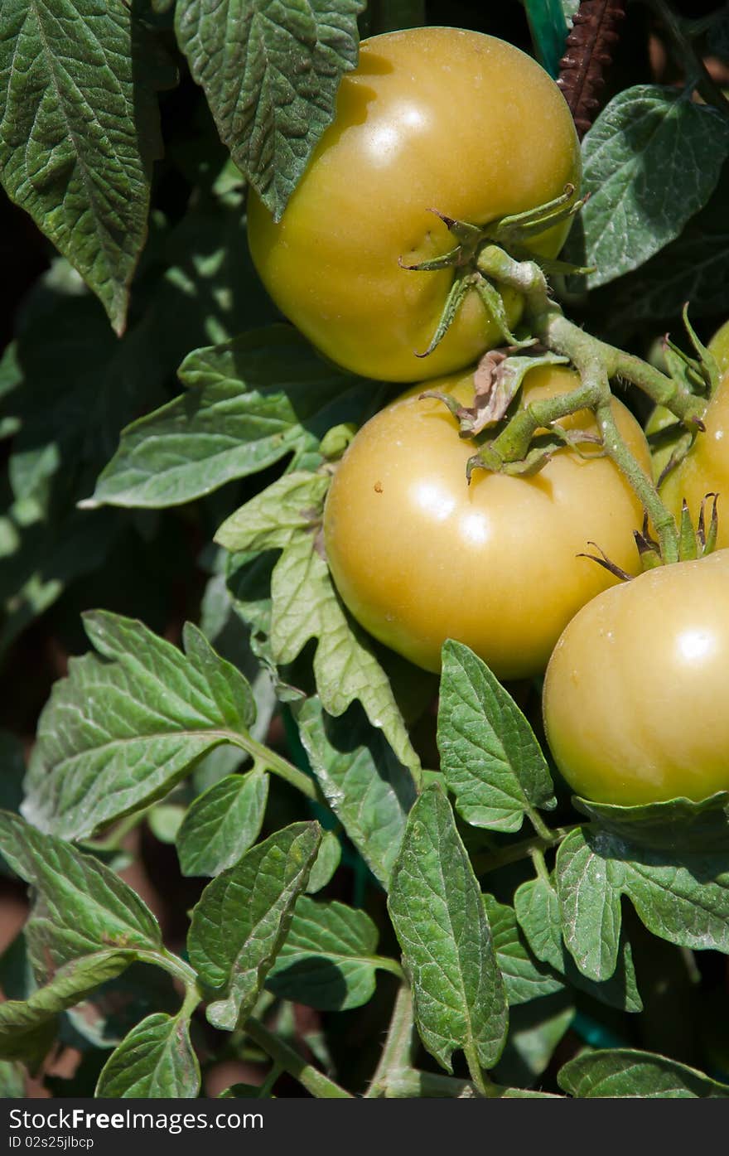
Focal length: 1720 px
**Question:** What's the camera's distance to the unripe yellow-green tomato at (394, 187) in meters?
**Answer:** 0.349 m

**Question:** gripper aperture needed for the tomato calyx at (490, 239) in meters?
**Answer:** 0.048 m

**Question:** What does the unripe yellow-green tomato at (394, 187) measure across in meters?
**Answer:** 0.074 m

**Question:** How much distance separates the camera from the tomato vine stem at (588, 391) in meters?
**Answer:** 0.362 m

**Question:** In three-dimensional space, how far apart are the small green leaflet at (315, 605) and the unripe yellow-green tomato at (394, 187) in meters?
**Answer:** 0.097 m

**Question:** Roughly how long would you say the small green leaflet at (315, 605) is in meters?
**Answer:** 0.070 m

